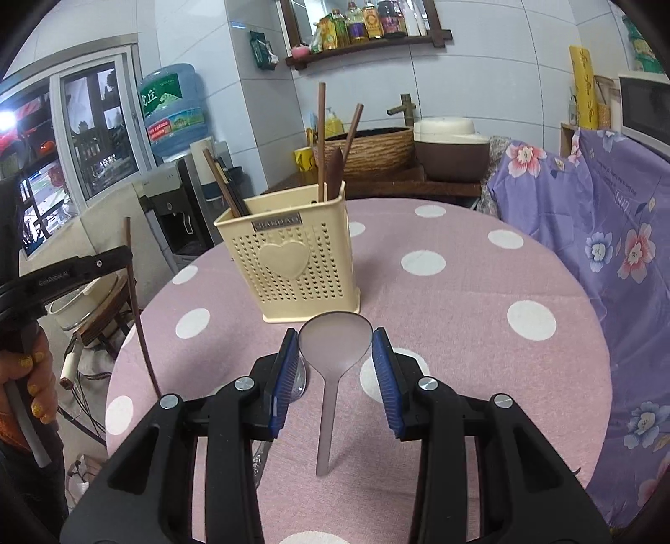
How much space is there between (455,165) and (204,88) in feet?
3.383

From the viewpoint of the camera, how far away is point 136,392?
25.4cm

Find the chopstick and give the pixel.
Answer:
(136, 317)

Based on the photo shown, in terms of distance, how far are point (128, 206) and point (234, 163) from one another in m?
0.528

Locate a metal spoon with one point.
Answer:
[300, 383]

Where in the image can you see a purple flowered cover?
(620,234)

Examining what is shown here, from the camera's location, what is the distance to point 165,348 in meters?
0.326

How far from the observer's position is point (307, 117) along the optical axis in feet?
3.732

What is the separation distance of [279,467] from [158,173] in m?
1.031

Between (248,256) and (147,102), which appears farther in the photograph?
(147,102)

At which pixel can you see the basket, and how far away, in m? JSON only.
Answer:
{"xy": [293, 268], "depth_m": 0.281}

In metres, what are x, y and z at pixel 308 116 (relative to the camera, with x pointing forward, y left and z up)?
(1.133, 0.136, 0.774)

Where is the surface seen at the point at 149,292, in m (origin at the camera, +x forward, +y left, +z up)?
(0.963, 0.861, -0.103)

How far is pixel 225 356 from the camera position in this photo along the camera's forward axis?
300 millimetres

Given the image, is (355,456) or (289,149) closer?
(355,456)

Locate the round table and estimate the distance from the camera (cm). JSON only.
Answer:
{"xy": [482, 301], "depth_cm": 29.2}

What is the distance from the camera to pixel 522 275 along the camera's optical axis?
31.0cm

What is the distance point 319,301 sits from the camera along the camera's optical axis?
31.0cm

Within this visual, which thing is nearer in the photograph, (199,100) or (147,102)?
(147,102)

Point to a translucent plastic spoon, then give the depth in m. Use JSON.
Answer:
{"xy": [335, 347], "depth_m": 0.122}

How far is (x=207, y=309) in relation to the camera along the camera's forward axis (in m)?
0.390

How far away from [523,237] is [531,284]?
14.0 centimetres

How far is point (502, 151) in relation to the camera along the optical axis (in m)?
0.660
